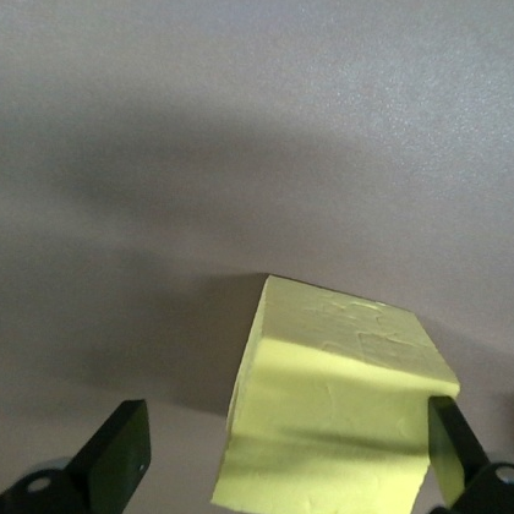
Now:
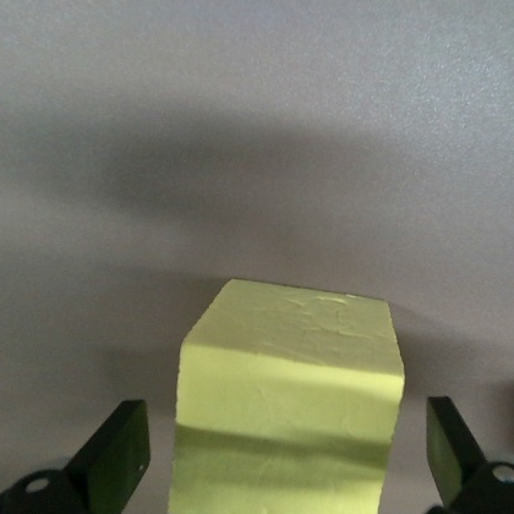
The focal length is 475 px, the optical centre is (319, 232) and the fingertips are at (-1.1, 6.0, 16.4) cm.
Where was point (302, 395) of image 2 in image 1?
[366, 394]
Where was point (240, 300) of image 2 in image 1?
[289, 298]
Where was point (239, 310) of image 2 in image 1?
[293, 308]
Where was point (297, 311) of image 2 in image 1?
[343, 314]
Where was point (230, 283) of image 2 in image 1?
[270, 280]
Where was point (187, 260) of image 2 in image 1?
[202, 257]
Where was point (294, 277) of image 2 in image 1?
[322, 281]
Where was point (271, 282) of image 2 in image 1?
[306, 282]
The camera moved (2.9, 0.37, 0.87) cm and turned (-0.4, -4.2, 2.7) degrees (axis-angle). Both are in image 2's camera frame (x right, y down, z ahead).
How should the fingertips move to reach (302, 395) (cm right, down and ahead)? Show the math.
In image 1: (366, 394)
Lens distortion: small
With the camera's turn undone = (366, 394) rotated by (0.4, 4.2, -2.7) degrees = (409, 389)
Parallax in x = 409 - 302 = 107 px
Pixels from centre = 409 - 319 = 90 px
Depth = (focal length * move right - pixels from centre * move ahead) / parallax = (475 * 2.9 - 90 * 0.87) / 107 = (1377.5 - 78.3) / 107 = 1299.2 / 107 = 12.1 cm
Right of the camera = (x - centre x) * depth / focal length = (302 - 319) * 12.1 / 475 = -0.4 cm
Down from the camera = (y - centre y) * depth / focal length = (395 - 232) * 12.1 / 475 = 4.2 cm
From the fingertips = (right, down, depth) - fingertips = (-0.4, 4.2, 12.1) - (-1.1, 6.0, 16.4) = (0.7, -1.8, -4.3) cm
Between the fingers? no
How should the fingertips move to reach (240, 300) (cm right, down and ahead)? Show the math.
In image 1: (289, 298)
Lens distortion: small
With the camera's turn undone = (289, 298) rotated by (0.4, 4.2, -2.7) degrees = (327, 295)
Parallax in x = 327 - 240 = 87 px
Pixels from centre = 327 - 319 = 8 px
Depth = (focal length * move right - pixels from centre * move ahead) / parallax = (475 * 2.9 - 8 * 0.87) / 87 = (1377.5 - 6.96) / 87 = 1370.54 / 87 = 15.8 cm
Right of the camera = (x - centre x) * depth / focal length = (240 - 319) * 15.8 / 475 = -2.6 cm
Down from the camera = (y - centre y) * depth / focal length = (300 - 232) * 15.8 / 475 = 2.3 cm
From the fingertips = (right, down, depth) - fingertips = (-2.6, 2.3, 15.8) - (-1.1, 6.0, 16.4) = (-1.5, -3.7, -0.6) cm
Between the fingers? no
